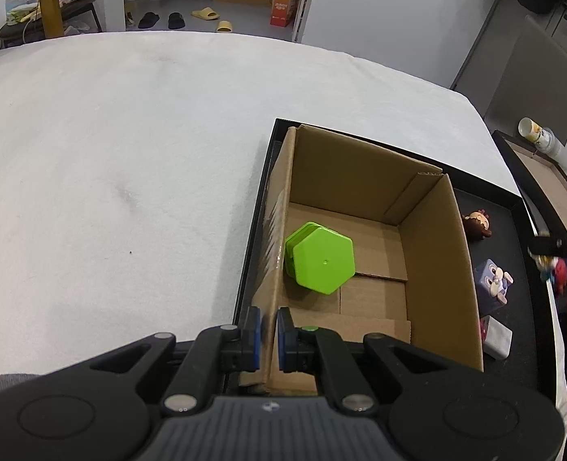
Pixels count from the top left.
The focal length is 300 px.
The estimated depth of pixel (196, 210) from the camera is 29.0 cm.
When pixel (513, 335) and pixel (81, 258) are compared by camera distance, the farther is pixel (513, 335).
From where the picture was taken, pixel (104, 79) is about 40.9 cm away.
